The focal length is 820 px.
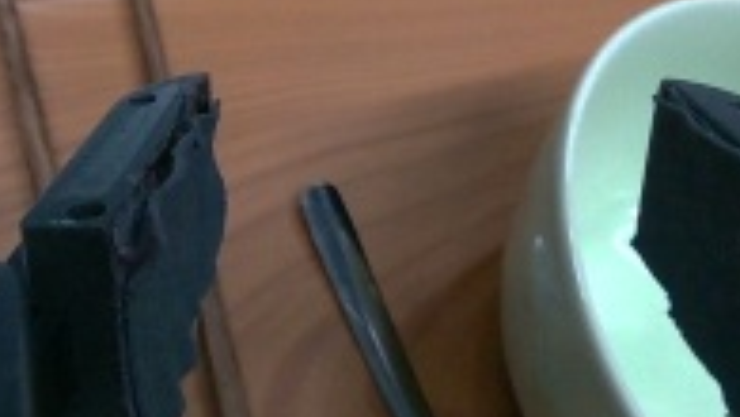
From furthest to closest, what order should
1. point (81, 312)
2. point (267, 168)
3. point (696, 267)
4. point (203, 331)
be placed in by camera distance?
1. point (267, 168)
2. point (203, 331)
3. point (696, 267)
4. point (81, 312)

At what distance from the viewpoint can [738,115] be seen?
0.303 ft

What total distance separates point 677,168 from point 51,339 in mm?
70

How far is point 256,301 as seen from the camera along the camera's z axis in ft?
0.565

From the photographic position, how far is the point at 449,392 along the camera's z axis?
0.178 metres

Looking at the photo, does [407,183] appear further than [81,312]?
Yes

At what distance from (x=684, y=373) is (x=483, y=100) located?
0.265ft

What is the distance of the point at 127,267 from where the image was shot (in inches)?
2.98

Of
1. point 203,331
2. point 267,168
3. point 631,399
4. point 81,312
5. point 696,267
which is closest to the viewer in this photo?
point 81,312

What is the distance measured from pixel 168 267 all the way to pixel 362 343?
9.4 centimetres

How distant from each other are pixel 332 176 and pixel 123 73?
53mm

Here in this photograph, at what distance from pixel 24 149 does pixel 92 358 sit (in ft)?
0.352

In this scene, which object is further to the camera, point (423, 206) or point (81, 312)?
point (423, 206)

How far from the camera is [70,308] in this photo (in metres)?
0.074

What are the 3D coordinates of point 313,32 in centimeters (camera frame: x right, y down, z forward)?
(-1.4, -4.5, 20.4)

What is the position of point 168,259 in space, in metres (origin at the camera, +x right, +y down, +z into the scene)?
(-0.021, 0.005, 0.086)

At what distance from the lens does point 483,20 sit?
225 millimetres

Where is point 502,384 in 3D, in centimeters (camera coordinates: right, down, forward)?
(2.8, 3.7, 18.2)

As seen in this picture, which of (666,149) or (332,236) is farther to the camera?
(332,236)

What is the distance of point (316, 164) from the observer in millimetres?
190

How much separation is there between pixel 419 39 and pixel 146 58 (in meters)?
0.072

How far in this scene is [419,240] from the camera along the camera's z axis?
19.0 centimetres

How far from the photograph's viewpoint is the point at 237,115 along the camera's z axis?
0.188 m
